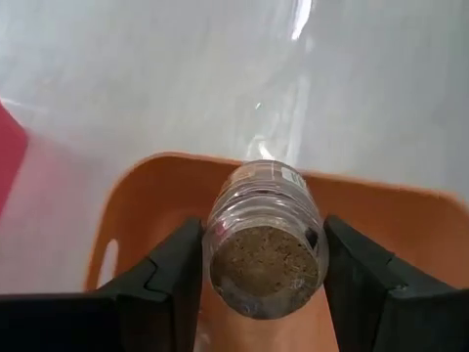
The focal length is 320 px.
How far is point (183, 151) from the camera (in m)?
0.249
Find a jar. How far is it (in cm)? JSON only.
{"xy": [265, 242], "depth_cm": 8.0}
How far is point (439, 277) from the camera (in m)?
0.188
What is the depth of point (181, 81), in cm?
26.5
